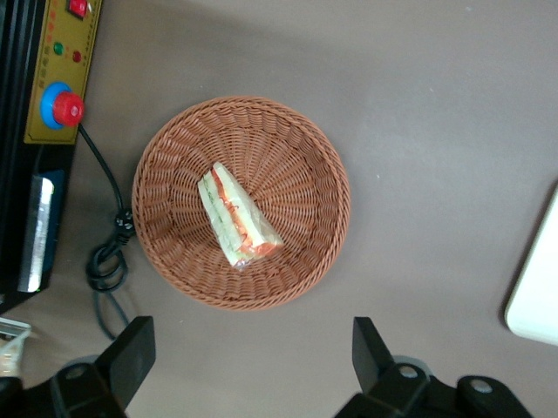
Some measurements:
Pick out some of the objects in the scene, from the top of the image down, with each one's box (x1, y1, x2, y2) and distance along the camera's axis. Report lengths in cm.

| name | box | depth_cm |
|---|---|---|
| brown wicker basket | [133, 97, 350, 310] | 48.1 |
| wrapped sandwich | [198, 162, 283, 268] | 39.7 |

